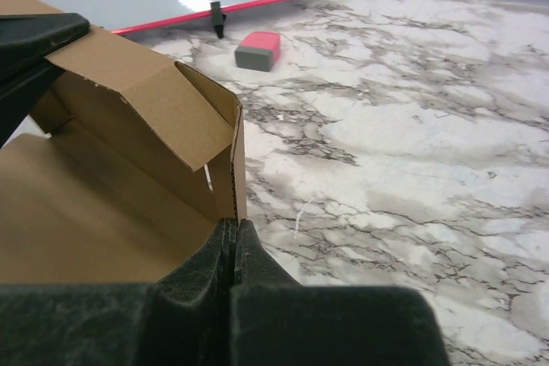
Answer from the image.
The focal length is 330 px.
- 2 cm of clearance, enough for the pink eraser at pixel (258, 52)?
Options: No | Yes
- No
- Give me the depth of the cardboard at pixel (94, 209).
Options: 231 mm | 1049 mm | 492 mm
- 231 mm
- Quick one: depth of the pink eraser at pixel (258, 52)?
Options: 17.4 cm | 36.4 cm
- 36.4 cm
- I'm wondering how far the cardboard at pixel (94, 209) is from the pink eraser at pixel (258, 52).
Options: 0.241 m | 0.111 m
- 0.241 m
